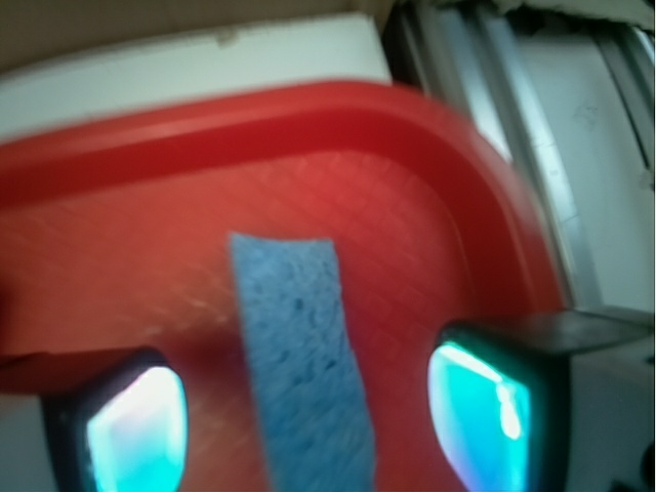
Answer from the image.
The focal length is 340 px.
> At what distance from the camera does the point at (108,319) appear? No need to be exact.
About 0.11 metres.
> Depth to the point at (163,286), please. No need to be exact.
About 0.11 metres.
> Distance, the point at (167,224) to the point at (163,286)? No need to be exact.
About 0.02 metres.
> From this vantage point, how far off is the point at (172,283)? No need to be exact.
About 0.11 metres.
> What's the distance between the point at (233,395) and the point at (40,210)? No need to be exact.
About 0.09 metres.
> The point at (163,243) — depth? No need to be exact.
About 0.11 metres.
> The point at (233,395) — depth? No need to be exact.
About 0.11 metres.
